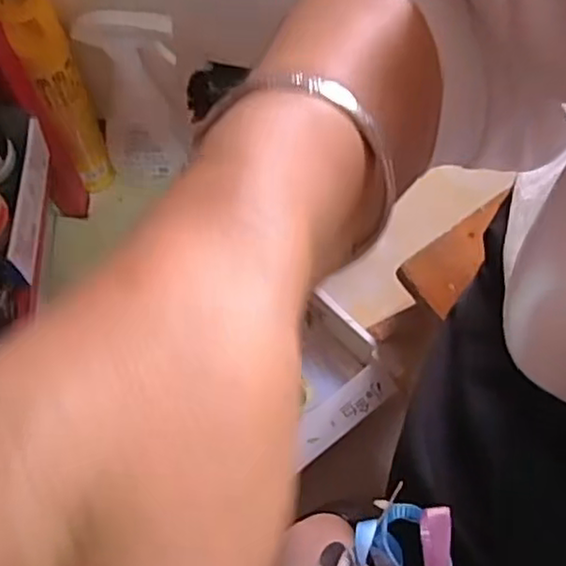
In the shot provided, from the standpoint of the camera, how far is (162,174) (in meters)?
0.759

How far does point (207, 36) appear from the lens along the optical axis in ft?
1.958

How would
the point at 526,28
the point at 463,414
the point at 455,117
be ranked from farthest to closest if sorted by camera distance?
the point at 463,414 → the point at 455,117 → the point at 526,28

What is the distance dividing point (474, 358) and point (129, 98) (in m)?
0.446

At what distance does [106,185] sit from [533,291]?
61.1 cm

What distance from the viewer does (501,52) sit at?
0.216 m

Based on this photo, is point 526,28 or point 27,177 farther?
point 27,177

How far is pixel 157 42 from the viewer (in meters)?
0.601

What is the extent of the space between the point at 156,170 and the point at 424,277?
339mm

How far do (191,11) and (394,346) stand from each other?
38.1cm

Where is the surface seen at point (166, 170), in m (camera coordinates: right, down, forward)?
(-0.132, -0.125, 0.757)

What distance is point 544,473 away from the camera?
326mm

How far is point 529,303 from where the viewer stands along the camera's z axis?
296 mm

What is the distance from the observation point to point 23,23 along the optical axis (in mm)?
556

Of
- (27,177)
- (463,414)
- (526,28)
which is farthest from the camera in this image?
(27,177)

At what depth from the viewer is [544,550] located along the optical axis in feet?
0.992

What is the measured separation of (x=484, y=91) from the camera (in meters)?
0.228

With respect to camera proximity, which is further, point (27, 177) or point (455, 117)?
point (27, 177)

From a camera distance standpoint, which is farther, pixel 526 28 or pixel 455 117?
pixel 455 117

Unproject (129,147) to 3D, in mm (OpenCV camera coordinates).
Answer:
(-165, -143, 722)

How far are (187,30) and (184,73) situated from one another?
0.161 ft

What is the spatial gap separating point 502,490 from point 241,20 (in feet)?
1.453

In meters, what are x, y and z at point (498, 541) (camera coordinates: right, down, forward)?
(0.104, 0.125, 0.308)
